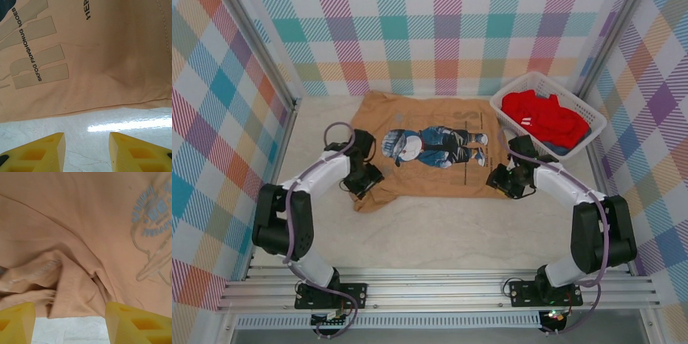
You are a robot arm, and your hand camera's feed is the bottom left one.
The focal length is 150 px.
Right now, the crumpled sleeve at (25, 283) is 4.5 centimetres from the gripper tips.
